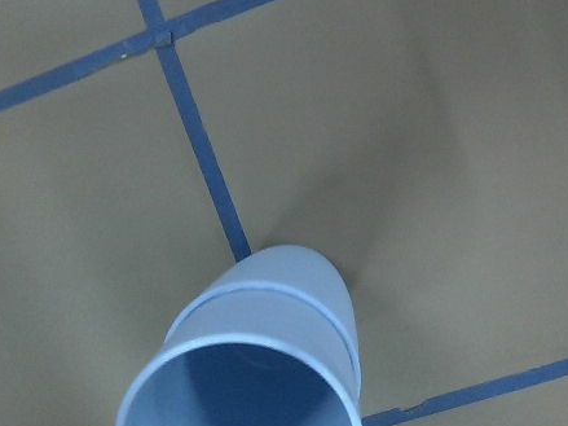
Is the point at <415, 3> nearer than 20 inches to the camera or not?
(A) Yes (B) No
(A)
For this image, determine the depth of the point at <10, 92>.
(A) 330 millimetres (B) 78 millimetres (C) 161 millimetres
(A)
